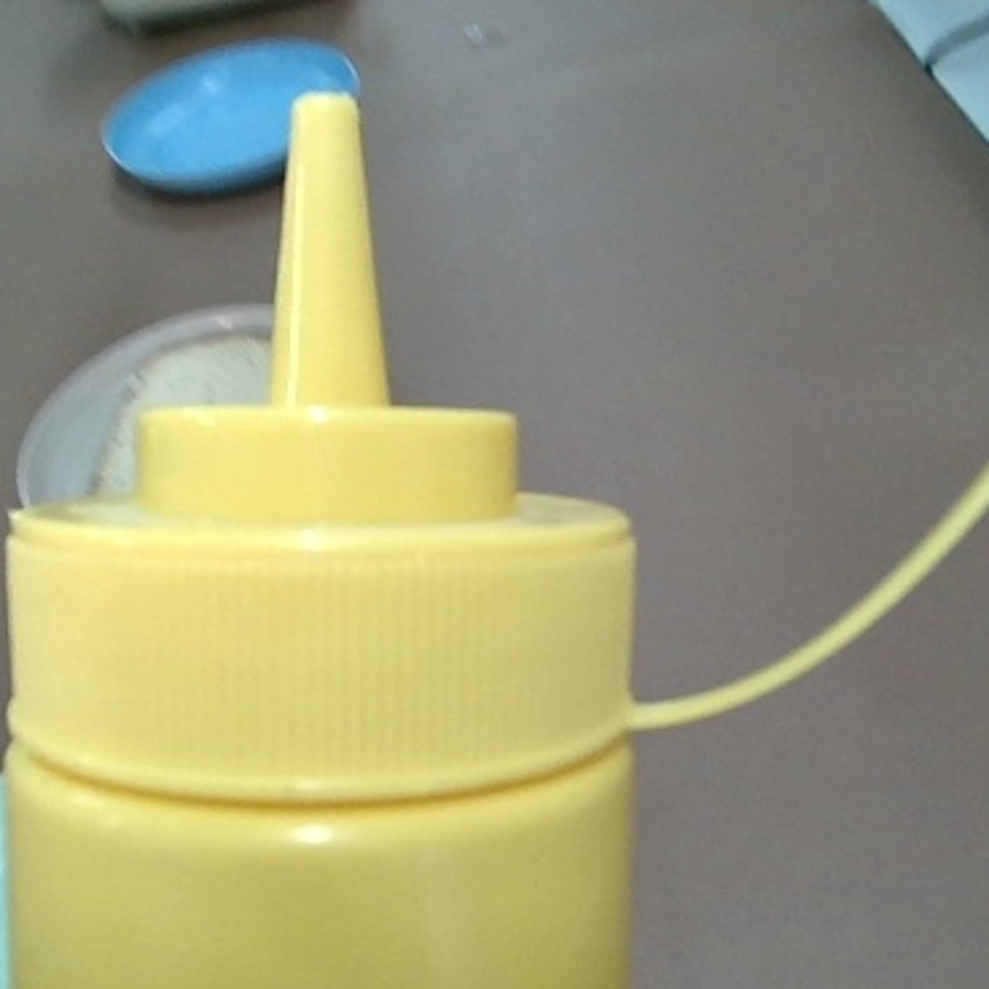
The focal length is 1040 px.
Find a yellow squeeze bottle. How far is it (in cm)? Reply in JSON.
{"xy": [318, 772], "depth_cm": 7.3}
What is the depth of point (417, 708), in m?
0.074
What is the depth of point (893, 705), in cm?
40.8
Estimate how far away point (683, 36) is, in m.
0.800
